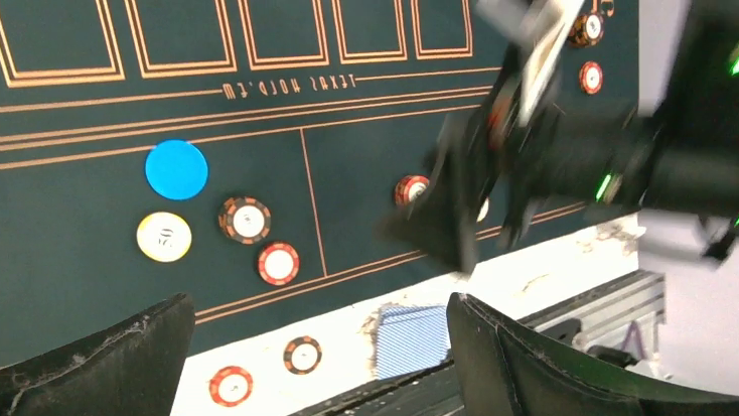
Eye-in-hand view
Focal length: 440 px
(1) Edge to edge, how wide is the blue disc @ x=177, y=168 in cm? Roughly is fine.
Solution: 5
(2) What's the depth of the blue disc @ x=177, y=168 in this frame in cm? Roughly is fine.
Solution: 37
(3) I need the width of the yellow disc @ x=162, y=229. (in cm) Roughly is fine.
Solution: 4
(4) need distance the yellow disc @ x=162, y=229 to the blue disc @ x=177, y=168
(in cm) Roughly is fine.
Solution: 5
